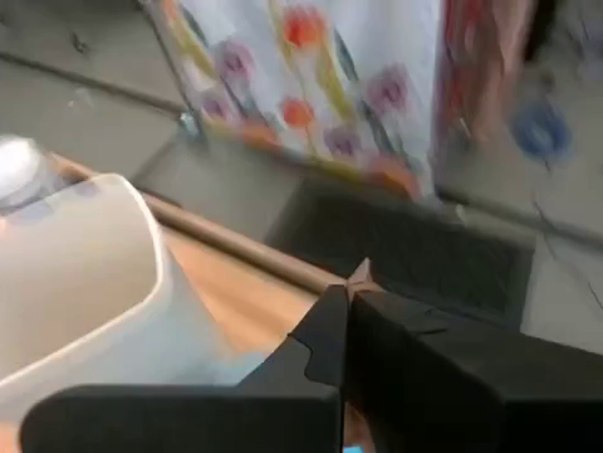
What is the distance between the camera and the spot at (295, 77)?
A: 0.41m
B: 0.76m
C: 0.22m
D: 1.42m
D
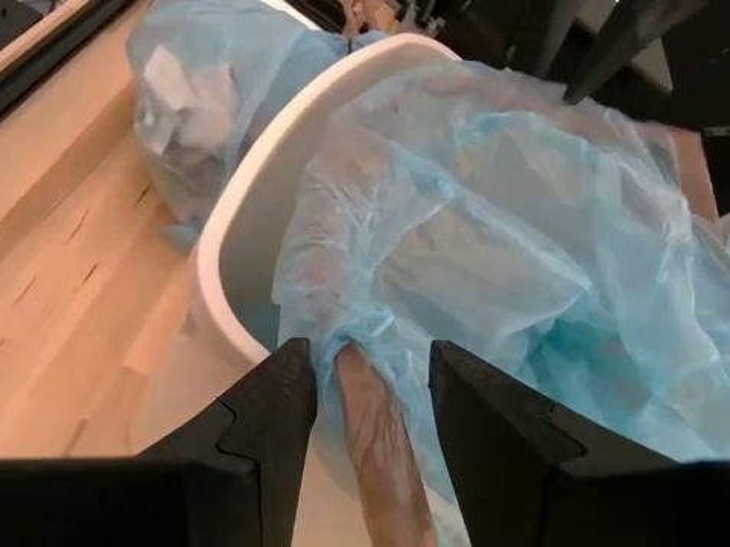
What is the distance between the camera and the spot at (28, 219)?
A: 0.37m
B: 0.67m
A
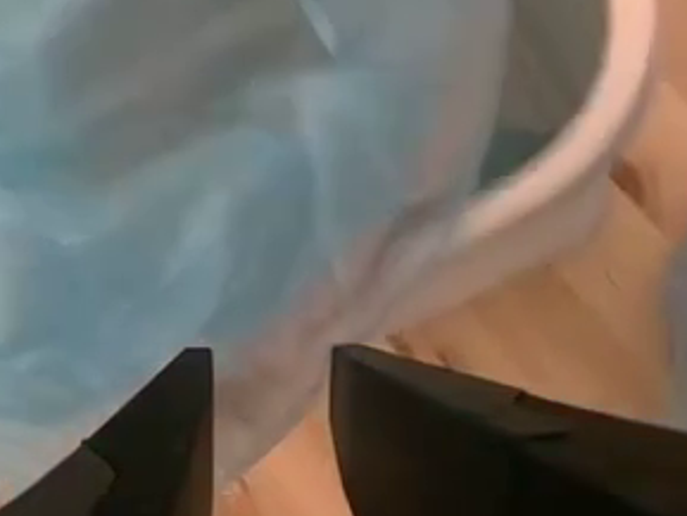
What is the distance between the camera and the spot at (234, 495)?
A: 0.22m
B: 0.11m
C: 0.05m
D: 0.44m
D
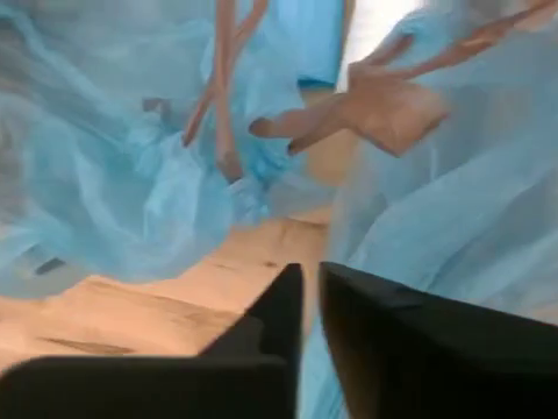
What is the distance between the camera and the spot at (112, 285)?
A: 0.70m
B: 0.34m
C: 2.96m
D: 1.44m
B
